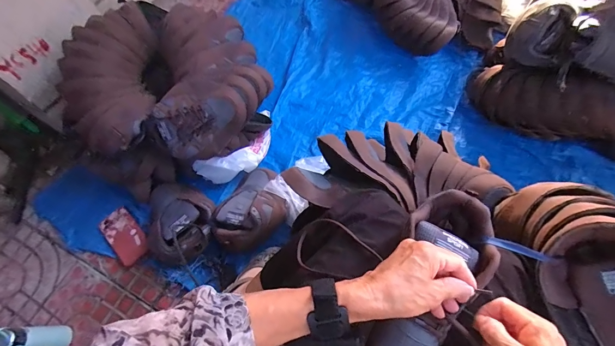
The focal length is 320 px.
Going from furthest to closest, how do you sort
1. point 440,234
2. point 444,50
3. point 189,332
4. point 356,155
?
point 444,50 > point 356,155 > point 440,234 > point 189,332

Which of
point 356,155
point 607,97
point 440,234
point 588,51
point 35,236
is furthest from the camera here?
point 35,236

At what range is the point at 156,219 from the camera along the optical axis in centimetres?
81.4

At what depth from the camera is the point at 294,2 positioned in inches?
51.18

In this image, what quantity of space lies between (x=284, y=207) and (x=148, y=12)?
1.00m

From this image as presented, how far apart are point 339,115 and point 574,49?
588 millimetres

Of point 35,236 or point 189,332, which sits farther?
point 35,236

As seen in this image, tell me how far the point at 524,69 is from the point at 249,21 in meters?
0.99

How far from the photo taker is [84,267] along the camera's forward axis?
0.88 m

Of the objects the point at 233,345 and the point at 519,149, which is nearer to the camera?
the point at 233,345

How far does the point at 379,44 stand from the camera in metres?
1.17

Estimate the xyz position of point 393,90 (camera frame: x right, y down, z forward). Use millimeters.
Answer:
(286, -272, 1048)

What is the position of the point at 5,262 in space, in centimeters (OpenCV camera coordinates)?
(-88.3, 26.2, 92.6)

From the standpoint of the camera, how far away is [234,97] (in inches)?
28.97

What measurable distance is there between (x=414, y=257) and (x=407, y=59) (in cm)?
99.3

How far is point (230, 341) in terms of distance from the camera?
26.4 centimetres

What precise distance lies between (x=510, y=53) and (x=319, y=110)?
55.5 centimetres

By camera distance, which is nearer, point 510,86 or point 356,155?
point 356,155

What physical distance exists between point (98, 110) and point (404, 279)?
0.87 m

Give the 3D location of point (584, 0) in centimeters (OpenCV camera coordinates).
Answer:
(67.5, -42.0, 77.0)

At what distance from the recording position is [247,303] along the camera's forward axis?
27.7cm

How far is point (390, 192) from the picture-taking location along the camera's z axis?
20.50 inches

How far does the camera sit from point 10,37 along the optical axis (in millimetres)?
836
